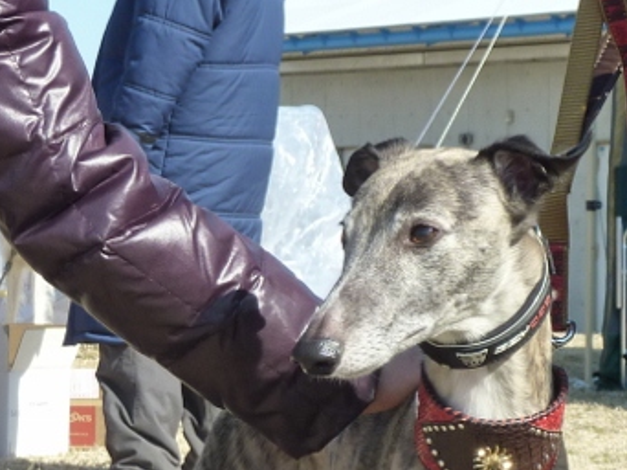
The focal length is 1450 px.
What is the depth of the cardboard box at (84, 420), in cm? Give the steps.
Edges: (86, 398), (86, 448)
Actual size ≈ 22.9 cm
Apparent size = 448 - 398 = 50 px
Distance = focal length · actual size / apparent size = 1450 · 22.9 / 50 = 664.1 cm
